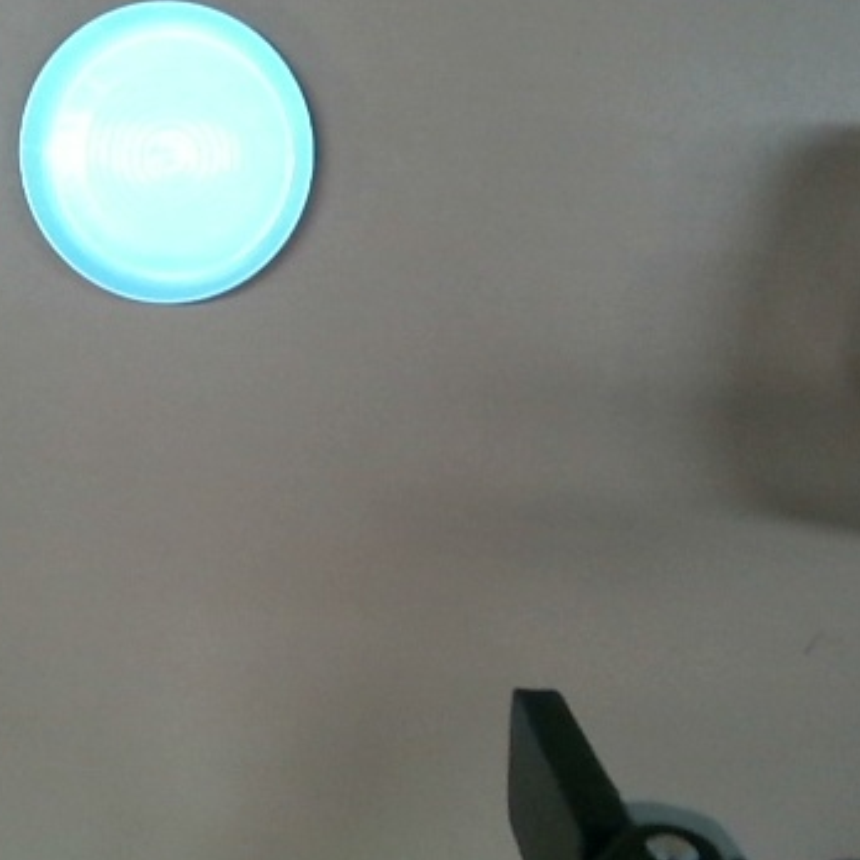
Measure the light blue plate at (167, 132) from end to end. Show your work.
True size ≈ 18.3 cm
Endpoints: (62, 47), (271, 256)
Size in pixels = √((271 - 62)² + (256 - 47)²) = 296 px
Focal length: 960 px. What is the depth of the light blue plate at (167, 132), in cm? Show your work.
Distance = focal length · true size / size in pixels = 960 · 18.3 / 296 = 59.4 cm
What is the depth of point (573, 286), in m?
0.617
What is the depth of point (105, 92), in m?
0.605
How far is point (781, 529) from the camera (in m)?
0.634
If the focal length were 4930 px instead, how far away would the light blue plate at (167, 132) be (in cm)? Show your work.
Distance = focal length · true size / size in pixels = 4930 · 18.3 / 296 = 304.8 cm
